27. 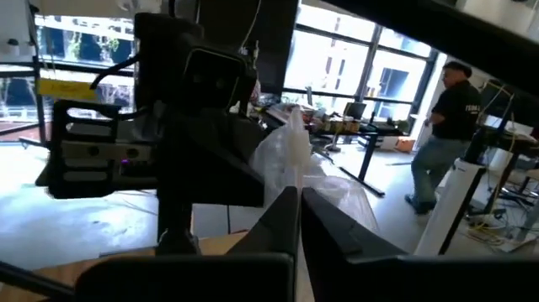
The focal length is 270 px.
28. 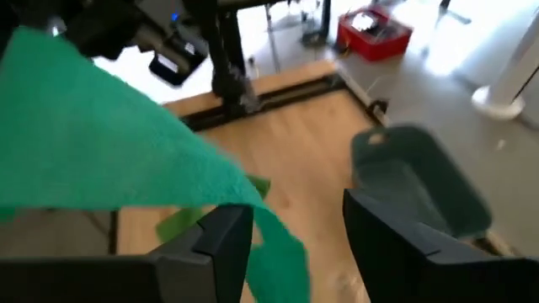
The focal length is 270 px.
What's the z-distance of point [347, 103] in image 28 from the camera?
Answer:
0.86 m.
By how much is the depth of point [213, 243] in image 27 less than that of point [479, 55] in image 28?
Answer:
1.42 m.
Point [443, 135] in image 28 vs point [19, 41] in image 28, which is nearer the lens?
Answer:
Point [19, 41] in image 28.
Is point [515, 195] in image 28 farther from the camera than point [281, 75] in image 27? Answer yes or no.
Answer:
No.
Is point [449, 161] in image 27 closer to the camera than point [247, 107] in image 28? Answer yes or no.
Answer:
No.
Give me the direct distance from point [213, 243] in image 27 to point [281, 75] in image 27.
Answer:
2.96 m.
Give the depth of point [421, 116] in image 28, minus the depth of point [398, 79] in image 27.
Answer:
-2.31 m.
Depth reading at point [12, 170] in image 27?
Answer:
2.29 m.
